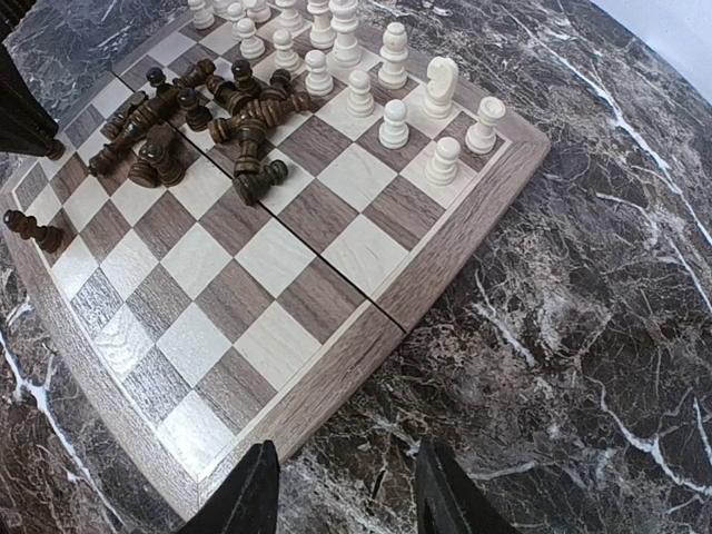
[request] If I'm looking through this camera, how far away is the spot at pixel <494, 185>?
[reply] 0.186 metres
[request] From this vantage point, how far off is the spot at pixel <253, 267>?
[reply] 0.180 metres
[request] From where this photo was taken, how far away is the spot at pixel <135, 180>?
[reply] 0.189 metres
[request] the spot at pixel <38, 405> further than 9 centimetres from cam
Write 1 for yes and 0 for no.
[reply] 1
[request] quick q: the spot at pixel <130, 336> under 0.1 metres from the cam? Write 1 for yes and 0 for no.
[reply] 0
